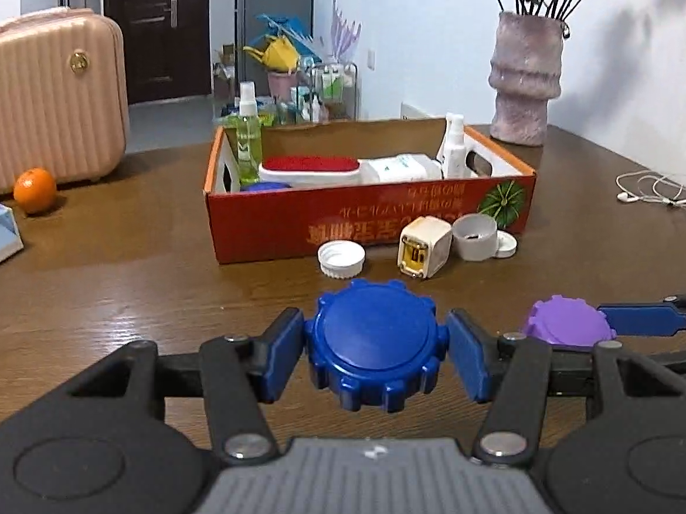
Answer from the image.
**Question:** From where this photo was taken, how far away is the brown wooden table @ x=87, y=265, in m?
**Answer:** around 0.361 m

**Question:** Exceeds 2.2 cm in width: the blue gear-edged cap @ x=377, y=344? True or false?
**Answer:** true

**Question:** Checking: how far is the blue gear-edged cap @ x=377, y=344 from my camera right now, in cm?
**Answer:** around 13.3 cm

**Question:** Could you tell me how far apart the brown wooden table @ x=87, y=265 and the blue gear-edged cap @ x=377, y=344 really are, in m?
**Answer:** around 0.366 m

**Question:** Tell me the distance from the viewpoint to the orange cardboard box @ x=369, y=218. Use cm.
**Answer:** around 40.2 cm

